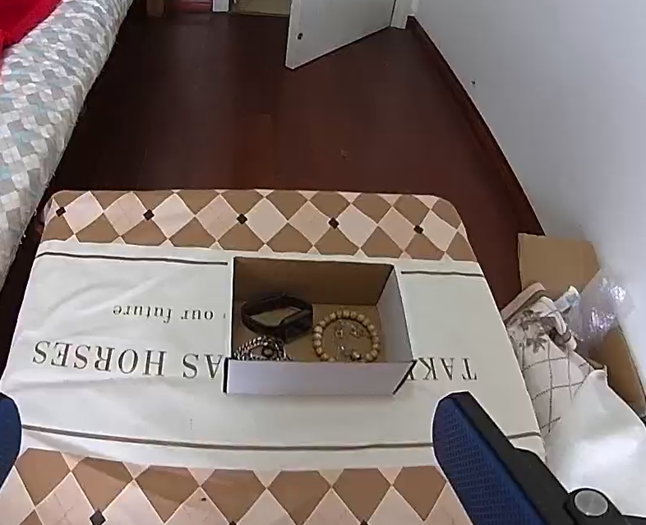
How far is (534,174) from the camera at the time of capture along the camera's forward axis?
1.39 metres

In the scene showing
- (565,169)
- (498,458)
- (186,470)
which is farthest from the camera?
(565,169)

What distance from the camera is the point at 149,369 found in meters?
0.48

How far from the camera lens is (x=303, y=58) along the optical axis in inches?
72.96

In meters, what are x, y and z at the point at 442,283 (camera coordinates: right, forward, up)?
(0.155, 0.639, -0.027)

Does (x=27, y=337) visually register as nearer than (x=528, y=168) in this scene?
Yes

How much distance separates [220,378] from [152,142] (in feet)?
3.71

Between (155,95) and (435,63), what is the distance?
46.78 inches

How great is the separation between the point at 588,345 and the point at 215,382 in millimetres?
891

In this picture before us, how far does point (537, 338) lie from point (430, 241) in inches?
15.82

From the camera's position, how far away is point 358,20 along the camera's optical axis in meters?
2.04

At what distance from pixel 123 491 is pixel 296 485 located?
15.9cm

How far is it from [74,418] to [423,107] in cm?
170.0

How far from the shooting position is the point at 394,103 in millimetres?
1798

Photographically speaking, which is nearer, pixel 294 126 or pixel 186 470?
pixel 186 470

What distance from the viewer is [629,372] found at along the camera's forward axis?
0.92 metres

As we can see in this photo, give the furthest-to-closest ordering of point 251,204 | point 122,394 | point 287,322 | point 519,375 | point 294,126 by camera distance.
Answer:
point 294,126, point 251,204, point 519,375, point 287,322, point 122,394

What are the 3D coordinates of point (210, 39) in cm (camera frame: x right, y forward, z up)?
(-44.5, 194.5, 94.6)

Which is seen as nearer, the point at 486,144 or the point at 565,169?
the point at 565,169

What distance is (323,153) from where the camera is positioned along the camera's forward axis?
1528 mm

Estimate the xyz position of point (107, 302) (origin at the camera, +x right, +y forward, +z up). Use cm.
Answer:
(-23.9, 52.5, -4.6)

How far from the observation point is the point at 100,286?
21.17 inches

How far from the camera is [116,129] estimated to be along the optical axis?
145.1 centimetres
